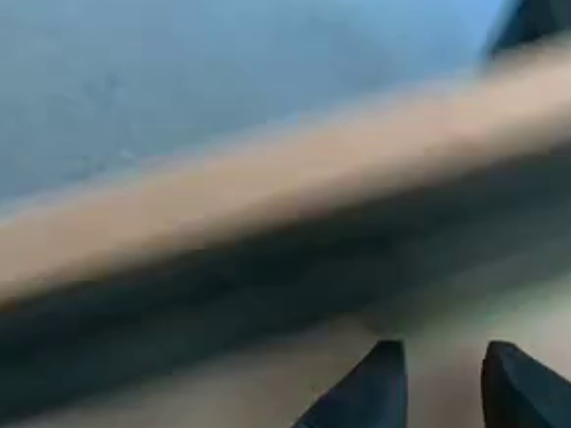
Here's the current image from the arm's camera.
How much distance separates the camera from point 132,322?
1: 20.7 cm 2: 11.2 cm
2
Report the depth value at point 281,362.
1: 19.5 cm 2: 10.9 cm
2
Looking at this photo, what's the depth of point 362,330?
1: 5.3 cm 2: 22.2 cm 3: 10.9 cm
3
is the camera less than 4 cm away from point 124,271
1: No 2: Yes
1
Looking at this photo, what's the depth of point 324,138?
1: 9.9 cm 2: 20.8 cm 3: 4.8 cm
1
